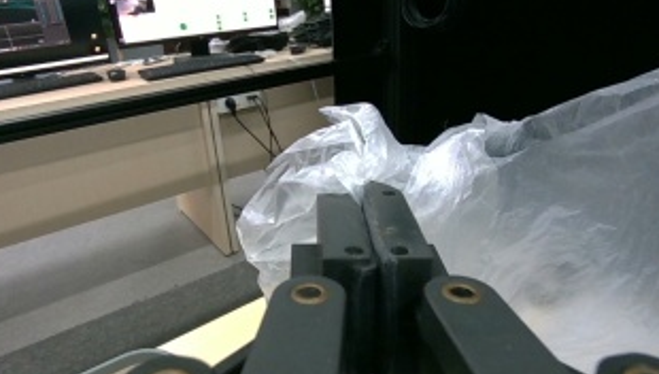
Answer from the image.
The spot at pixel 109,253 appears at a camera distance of 2.00 m.
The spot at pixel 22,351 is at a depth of 1.46 m.
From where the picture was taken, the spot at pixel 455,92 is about 1.40 m away.
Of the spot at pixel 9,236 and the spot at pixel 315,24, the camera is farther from the spot at pixel 315,24.
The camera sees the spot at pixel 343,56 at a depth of 1.42 m.
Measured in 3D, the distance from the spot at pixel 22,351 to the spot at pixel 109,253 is 0.59 m.
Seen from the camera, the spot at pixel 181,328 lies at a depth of 1.54 m.
